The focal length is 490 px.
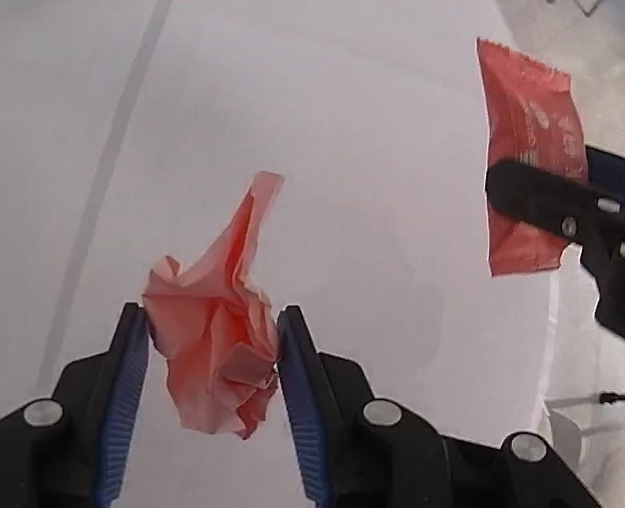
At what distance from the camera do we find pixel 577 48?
65.46 inches

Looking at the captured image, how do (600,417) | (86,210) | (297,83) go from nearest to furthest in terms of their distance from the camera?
(86,210), (297,83), (600,417)

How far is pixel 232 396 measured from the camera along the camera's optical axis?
0.347ft

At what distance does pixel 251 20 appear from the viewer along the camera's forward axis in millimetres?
229

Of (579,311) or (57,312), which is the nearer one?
(57,312)

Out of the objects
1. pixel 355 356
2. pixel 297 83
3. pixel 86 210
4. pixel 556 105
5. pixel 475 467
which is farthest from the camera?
pixel 297 83

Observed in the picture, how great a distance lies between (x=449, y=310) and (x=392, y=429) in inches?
6.14

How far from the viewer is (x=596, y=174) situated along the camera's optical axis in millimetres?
158

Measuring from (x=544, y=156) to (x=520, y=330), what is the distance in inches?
4.46

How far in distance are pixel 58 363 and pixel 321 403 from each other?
125mm

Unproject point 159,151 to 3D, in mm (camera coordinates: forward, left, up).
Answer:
(197, 64, 43)

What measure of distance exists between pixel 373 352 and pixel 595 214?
0.116 m

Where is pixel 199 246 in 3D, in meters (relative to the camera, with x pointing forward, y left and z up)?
(0.193, 0.045, 0.003)

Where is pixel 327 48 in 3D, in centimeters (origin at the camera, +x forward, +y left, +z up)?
(23.9, -1.1, 10.5)

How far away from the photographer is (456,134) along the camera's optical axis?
0.253m

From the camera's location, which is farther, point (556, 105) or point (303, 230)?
point (303, 230)

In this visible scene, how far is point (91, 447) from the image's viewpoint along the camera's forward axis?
0.222 ft

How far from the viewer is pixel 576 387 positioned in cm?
123.7

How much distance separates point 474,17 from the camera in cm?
28.9

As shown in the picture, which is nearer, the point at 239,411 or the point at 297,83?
the point at 239,411

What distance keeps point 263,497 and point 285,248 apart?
10.3 cm

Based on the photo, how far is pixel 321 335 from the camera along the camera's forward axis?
0.661 feet

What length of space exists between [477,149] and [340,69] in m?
0.086
